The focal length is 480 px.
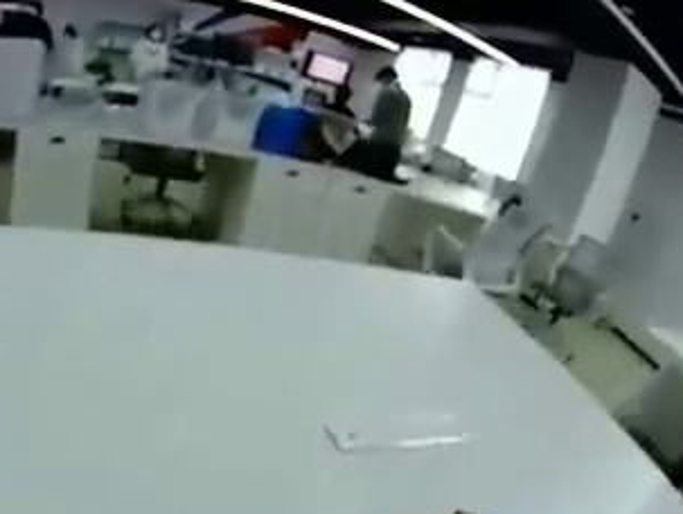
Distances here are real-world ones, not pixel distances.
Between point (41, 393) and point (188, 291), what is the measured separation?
0.363 m

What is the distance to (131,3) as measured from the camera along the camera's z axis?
18.062 feet

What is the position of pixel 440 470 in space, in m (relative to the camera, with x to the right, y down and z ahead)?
(0.140, 0.275, 0.582)

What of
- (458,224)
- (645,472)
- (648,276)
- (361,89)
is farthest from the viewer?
(361,89)

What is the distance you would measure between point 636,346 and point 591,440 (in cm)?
448.6

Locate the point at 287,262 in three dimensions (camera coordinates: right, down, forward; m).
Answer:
(-0.121, 0.012, 1.075)

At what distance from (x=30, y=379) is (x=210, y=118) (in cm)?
202.9

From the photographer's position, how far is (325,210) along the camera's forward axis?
101.90 inches

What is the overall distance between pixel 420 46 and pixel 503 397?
737.6cm

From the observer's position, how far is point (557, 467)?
67.7 centimetres

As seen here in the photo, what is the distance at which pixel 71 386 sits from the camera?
486mm

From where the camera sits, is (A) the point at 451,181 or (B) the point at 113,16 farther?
(B) the point at 113,16

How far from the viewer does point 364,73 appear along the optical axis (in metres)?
7.072

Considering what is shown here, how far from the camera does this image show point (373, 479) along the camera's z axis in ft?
1.721

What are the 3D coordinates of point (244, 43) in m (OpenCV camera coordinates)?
(-1.165, -2.896, 5.867)

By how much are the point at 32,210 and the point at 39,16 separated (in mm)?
2791

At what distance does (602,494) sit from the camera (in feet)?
2.106

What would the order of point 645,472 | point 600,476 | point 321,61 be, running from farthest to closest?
1. point 321,61
2. point 645,472
3. point 600,476

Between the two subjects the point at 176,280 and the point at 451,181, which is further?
the point at 451,181

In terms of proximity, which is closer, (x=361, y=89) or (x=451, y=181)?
(x=451, y=181)

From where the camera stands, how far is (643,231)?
4290 millimetres

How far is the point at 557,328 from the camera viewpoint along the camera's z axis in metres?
4.021

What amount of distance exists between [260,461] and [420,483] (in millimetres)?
207
